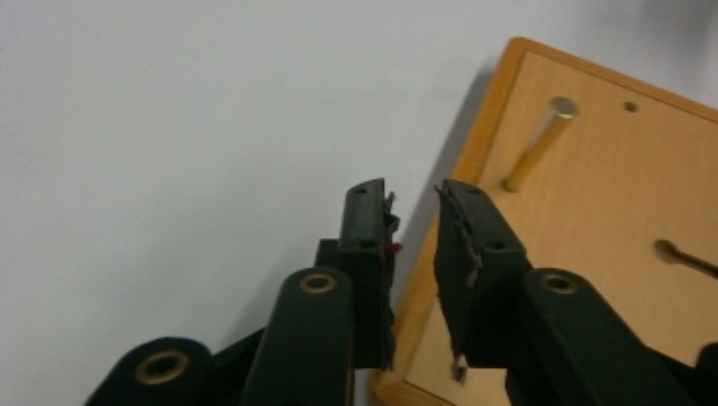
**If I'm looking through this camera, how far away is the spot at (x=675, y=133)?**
17.3 cm

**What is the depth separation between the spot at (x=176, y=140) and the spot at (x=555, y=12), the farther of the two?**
7.0 cm

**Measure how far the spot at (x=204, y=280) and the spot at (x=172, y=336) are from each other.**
2.0 cm

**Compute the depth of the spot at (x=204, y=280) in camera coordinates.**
14.7 cm

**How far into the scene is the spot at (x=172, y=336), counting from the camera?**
13.7 cm

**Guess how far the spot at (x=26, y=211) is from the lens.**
15.4 cm

